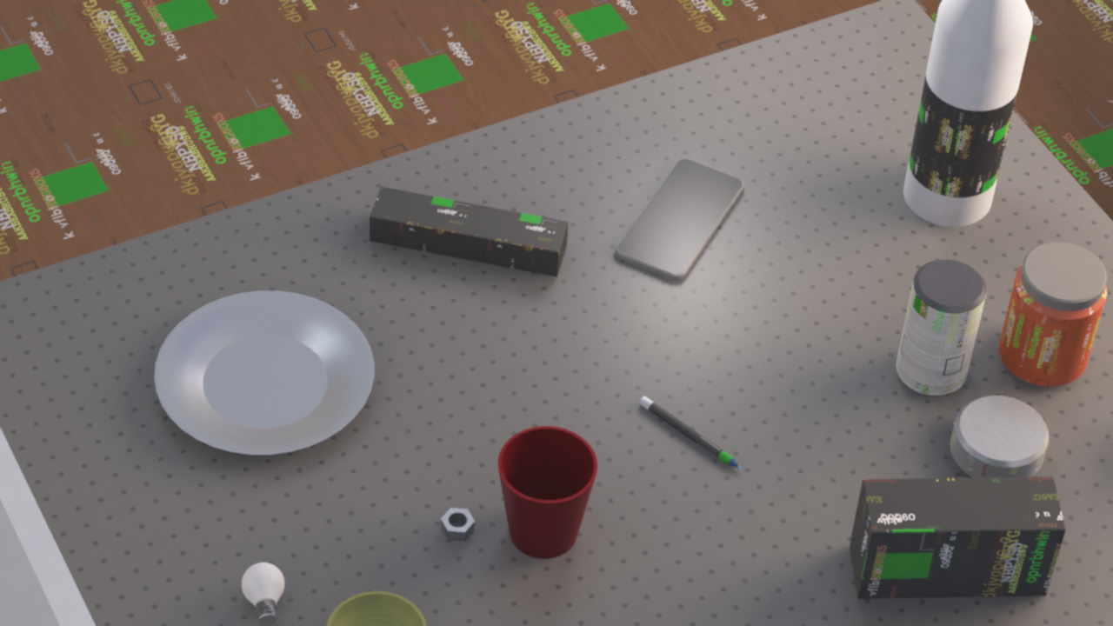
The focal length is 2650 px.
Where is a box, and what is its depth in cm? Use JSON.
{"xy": [956, 537], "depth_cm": 223.4}
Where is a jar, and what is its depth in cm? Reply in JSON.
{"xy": [1053, 314], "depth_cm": 239.4}
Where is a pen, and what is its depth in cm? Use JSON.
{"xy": [689, 432], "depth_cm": 240.1}
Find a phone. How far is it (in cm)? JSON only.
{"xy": [679, 219], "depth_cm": 258.5}
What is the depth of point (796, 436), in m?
2.414
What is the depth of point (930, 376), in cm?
243.0
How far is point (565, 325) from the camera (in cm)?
249.4
